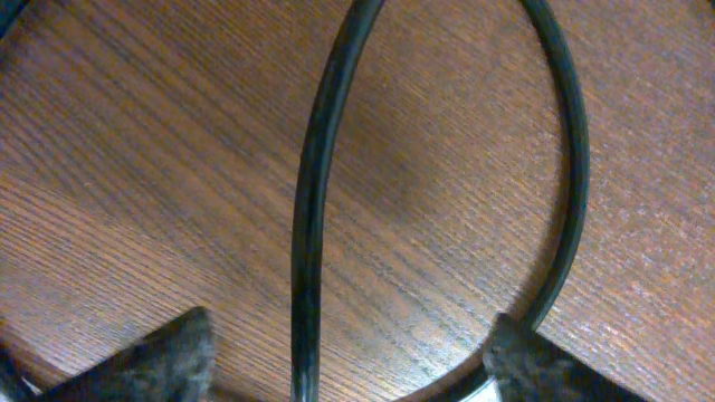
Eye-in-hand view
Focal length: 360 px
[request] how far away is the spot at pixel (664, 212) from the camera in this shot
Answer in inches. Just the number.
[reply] 5.0
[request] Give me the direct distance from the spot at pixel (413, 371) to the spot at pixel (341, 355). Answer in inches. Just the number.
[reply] 1.1
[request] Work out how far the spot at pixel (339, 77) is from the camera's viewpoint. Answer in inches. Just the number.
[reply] 4.4
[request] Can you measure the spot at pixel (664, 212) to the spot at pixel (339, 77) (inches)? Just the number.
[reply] 4.9
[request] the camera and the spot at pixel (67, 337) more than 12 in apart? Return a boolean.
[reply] false
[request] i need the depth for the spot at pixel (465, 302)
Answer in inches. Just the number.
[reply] 5.1
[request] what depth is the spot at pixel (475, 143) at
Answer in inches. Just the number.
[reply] 4.8
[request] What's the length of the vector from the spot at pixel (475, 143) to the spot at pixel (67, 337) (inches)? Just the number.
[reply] 6.1
